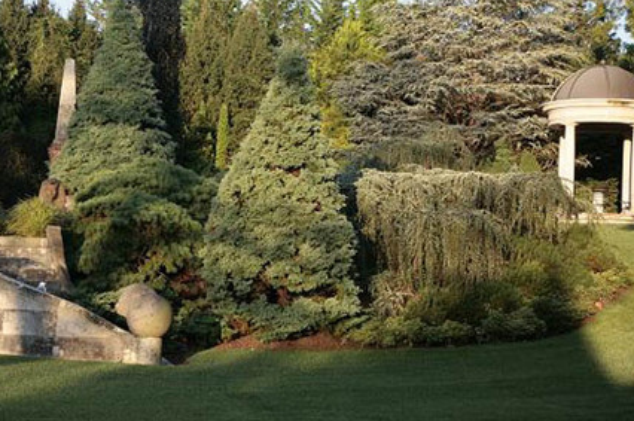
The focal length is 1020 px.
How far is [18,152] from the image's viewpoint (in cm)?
2592

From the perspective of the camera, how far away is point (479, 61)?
106 feet

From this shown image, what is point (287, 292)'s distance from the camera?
16028 mm

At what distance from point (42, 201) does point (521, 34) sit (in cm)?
1998

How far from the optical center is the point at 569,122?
27.1 metres

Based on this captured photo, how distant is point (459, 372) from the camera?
13.3 meters

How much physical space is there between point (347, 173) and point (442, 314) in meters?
4.95

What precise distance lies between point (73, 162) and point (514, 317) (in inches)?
390

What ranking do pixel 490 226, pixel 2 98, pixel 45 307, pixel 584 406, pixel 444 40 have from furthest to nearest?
1. pixel 444 40
2. pixel 2 98
3. pixel 490 226
4. pixel 45 307
5. pixel 584 406

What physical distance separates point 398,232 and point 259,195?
2483mm

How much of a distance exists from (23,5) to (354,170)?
13958 millimetres

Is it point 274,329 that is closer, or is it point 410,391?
point 410,391

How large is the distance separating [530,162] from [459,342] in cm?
1292

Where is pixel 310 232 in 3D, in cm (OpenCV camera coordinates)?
(-10, 34, 1578)

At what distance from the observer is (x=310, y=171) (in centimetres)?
1614

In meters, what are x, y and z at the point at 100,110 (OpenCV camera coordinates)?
(-4.51, -2.08, 21.04)

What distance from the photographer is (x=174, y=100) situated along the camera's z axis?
28.4 m

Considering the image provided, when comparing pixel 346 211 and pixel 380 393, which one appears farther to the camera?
pixel 346 211

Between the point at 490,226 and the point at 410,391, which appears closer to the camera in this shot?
the point at 410,391

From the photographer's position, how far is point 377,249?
17.4 metres

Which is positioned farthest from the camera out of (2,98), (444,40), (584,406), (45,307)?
(444,40)

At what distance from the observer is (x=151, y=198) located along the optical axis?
56.7 feet

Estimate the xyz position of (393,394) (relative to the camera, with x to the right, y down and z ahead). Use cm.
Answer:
(85, 204, 1143)
